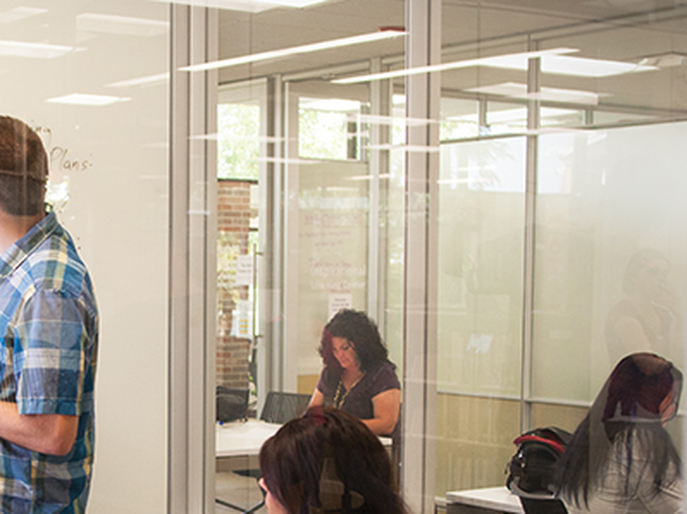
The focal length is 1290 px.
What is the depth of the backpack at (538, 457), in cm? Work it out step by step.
Opposite edges: (541, 427), (540, 495)
Real span ~ 16.5 cm
Span in the image = sqrt((541 - 540)**2 + (495 - 427)**2) = 68 px
Depth = focal length * real span / span in the image = 1290 * 16.5 / 68 = 313.0 cm
